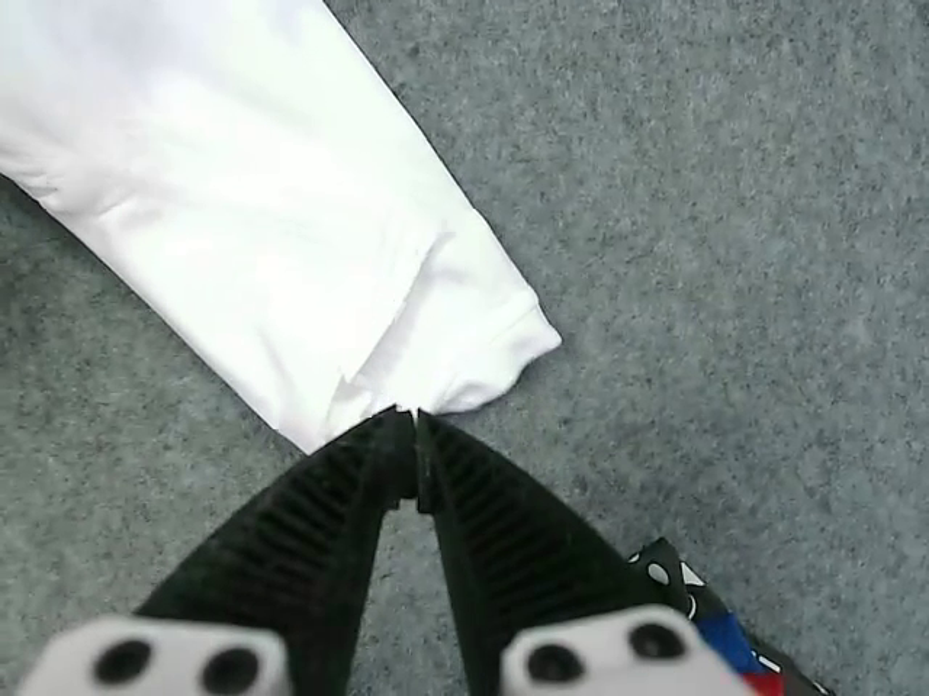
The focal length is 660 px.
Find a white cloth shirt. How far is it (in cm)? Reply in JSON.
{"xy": [221, 144], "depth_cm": 25.2}
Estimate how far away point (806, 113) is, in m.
0.302
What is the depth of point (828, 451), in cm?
32.7
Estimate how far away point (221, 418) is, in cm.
26.7
